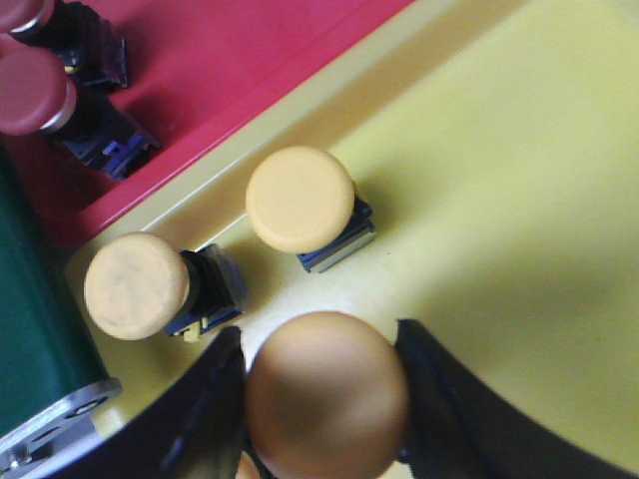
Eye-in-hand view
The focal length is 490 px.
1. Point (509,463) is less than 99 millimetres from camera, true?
yes
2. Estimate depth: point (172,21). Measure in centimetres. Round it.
Point (172,21) sits about 29 centimetres away.
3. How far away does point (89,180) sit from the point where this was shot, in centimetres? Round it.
It's about 27 centimetres away.
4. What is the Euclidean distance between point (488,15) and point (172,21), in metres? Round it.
About 0.17 metres apart.
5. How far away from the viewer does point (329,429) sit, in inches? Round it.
Roughly 4 inches.
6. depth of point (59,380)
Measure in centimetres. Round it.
Point (59,380) sits about 18 centimetres away.
